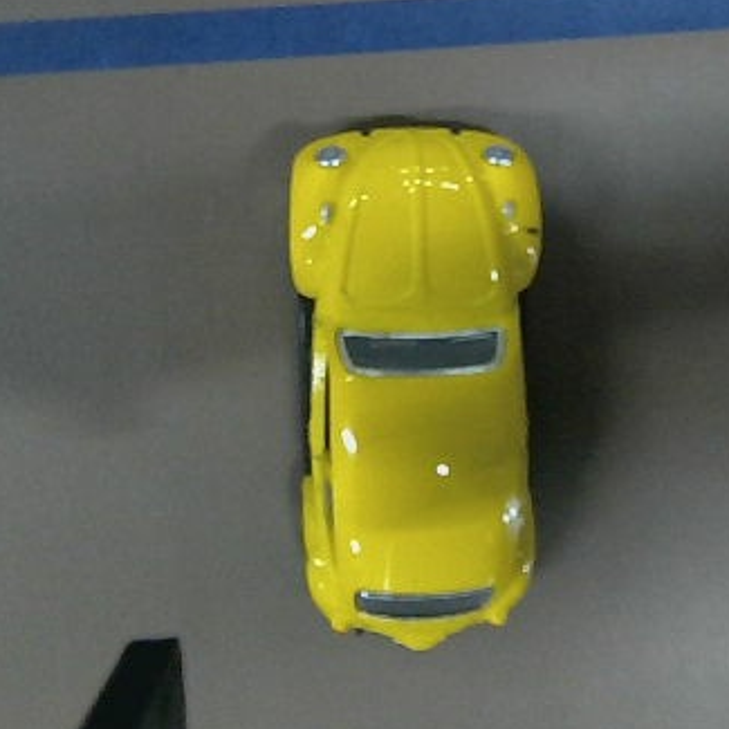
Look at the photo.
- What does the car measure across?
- 0.042 m or so.
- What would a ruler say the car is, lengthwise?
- Around 0.104 m long.
